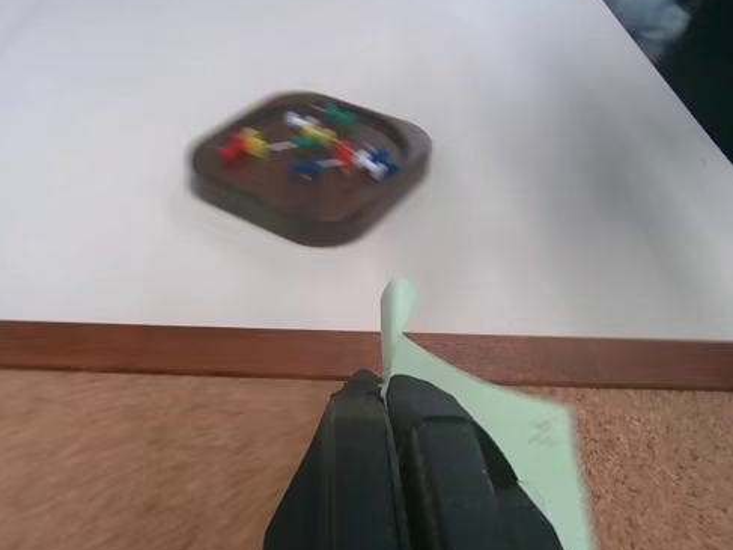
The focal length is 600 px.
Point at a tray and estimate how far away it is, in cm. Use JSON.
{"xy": [306, 223], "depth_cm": 23.2}
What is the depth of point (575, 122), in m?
0.307
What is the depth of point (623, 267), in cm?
23.2
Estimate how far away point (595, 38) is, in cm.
38.4
